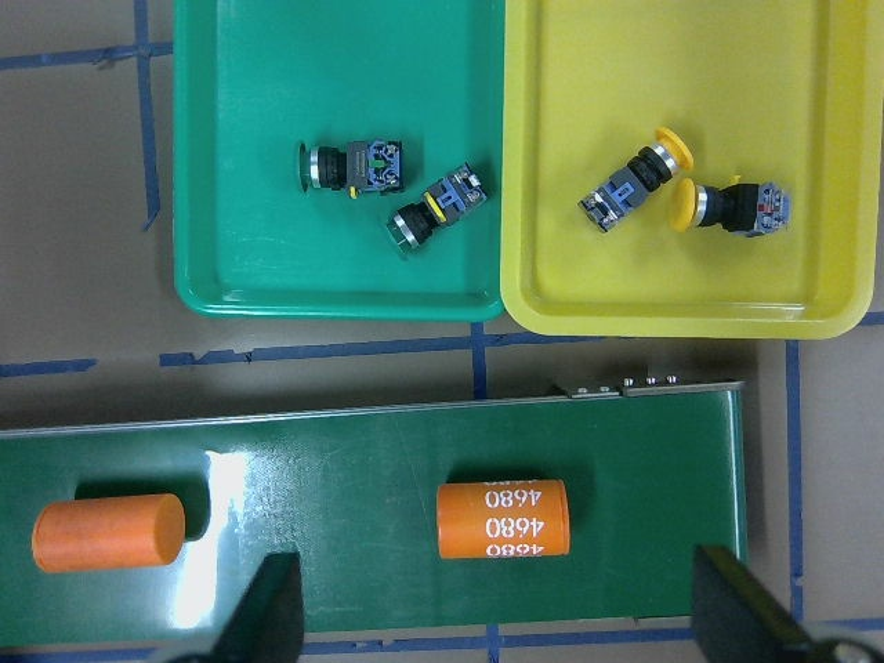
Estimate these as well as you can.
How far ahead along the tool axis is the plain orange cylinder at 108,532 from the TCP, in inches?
9.6 inches
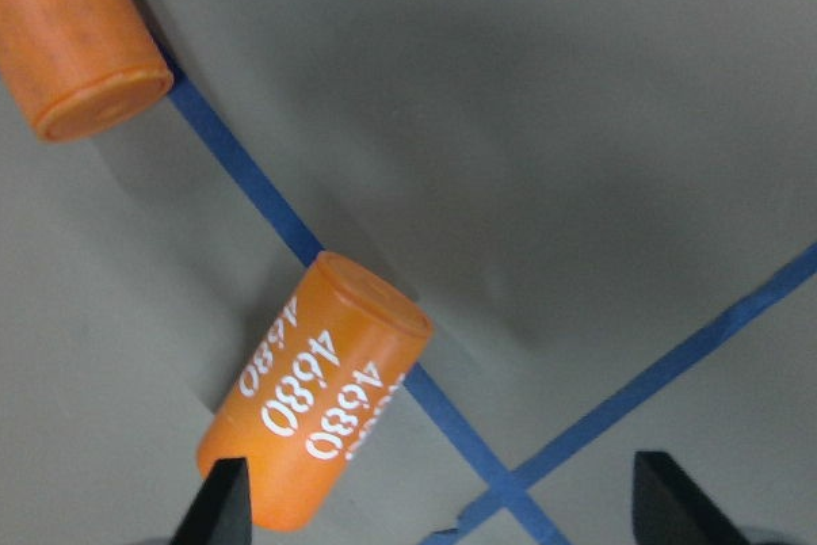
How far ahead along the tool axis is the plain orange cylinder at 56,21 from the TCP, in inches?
1.3 inches
